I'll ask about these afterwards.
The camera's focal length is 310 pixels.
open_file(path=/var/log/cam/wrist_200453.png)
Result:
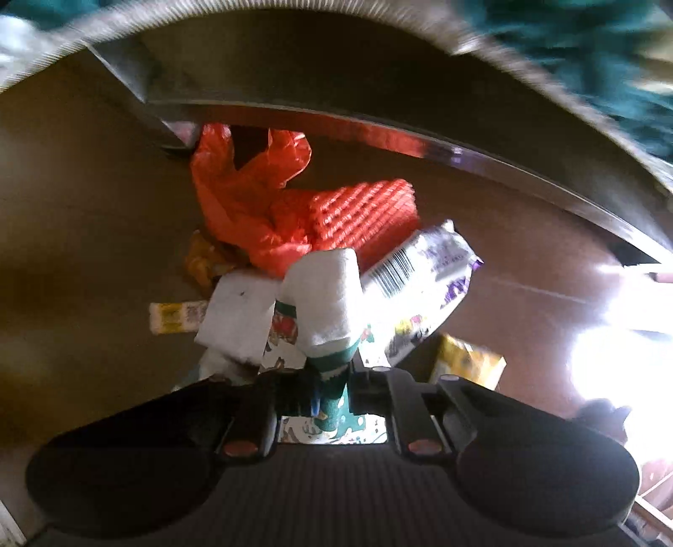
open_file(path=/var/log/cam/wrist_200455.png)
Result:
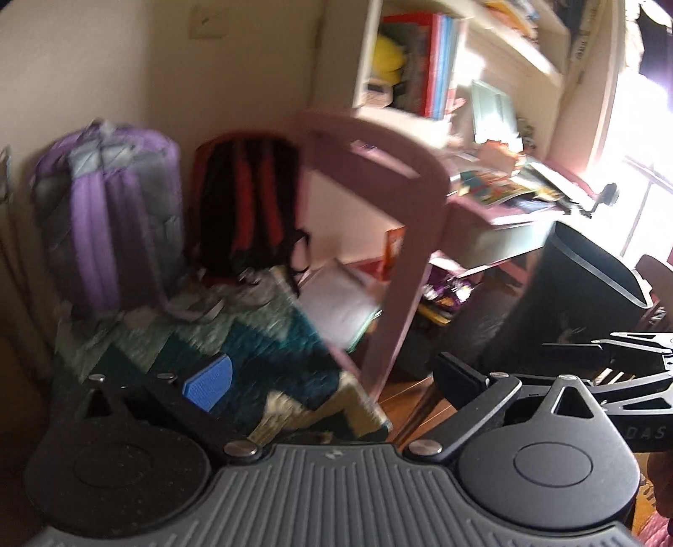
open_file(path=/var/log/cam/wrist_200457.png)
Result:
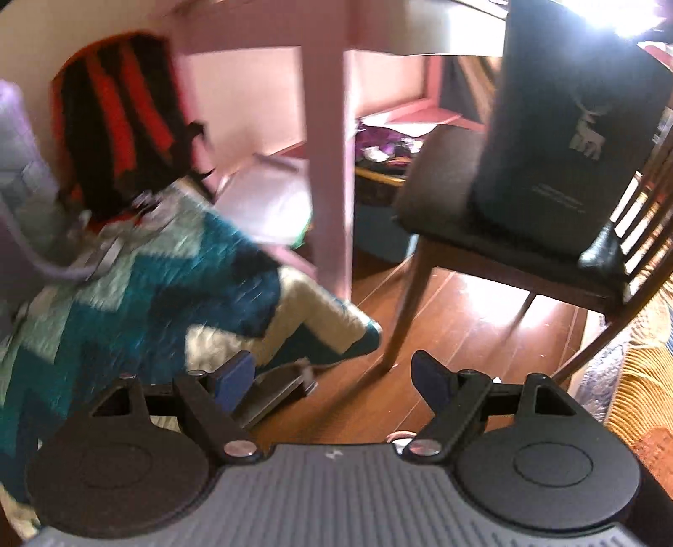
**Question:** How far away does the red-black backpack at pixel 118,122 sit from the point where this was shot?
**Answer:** Approx. 0.428 meters.

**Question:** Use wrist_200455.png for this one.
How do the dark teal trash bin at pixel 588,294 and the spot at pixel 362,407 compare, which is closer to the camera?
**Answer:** The dark teal trash bin at pixel 588,294.

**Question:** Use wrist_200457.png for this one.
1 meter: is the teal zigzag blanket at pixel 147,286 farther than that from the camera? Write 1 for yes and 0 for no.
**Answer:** 0

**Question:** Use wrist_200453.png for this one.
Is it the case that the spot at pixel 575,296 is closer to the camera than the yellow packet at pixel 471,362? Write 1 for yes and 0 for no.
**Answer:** 0

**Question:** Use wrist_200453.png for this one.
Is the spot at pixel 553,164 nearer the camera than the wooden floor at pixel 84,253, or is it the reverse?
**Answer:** The spot at pixel 553,164.

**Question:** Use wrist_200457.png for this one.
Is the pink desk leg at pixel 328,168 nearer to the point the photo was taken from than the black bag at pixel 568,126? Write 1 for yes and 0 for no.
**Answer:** 0

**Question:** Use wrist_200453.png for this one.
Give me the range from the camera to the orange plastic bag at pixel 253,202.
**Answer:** Approx. 0.236 meters.

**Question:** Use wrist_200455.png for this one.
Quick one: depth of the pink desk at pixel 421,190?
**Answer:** Approx. 0.463 meters.

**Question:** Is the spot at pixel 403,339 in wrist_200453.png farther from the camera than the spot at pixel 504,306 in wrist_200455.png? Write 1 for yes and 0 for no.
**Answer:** 0

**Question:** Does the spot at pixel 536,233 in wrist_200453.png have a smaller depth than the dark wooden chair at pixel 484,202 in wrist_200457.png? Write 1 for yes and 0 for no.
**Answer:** 1

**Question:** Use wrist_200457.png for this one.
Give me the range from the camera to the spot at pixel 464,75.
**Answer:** Approx. 1.103 meters.

